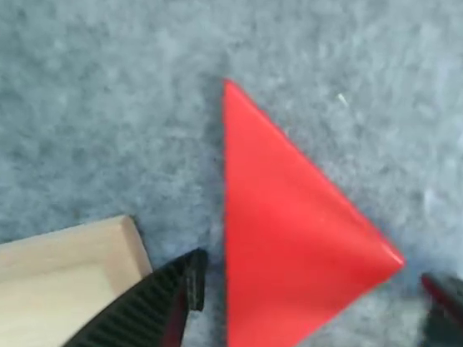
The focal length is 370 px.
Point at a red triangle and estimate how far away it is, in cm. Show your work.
Pixel: (305, 254)
Edge pixels: (225, 234), (378, 231)
Size in the image = √((378 − 225)² + (234 − 231)²) = 153 px
True size ≈ 4.3 cm
Depth = focal length × true size ÷ size in the image = 370 × 4.3 ÷ 153 = 10.4 cm
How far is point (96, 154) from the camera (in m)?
0.110
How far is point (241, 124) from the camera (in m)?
0.101
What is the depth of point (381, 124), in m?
0.100
